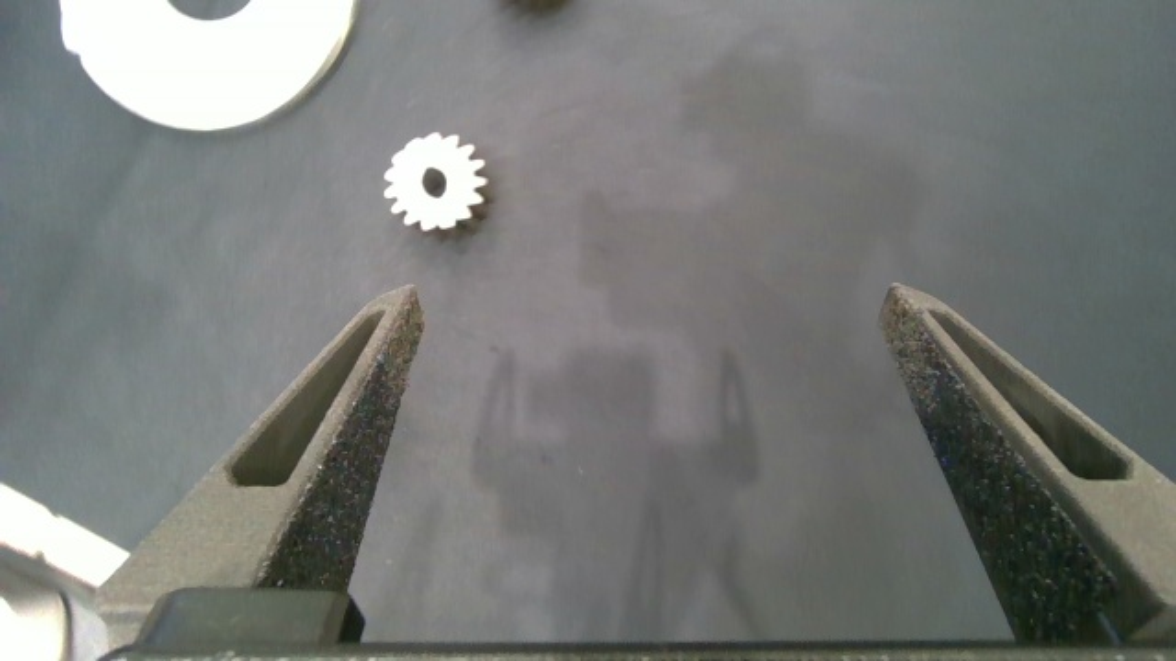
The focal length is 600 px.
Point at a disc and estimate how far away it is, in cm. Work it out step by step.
Position in the image: (276, 67)
Endpoints: (83, 66), (329, 66)
Apparent size = 329 − 83 = 246 px
Actual size ≈ 11.7 cm
Depth = focal length × actual size / apparent size = 600 × 11.7 / 246 = 28.5 cm
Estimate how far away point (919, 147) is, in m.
0.284
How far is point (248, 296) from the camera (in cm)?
28.9
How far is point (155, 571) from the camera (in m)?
0.065
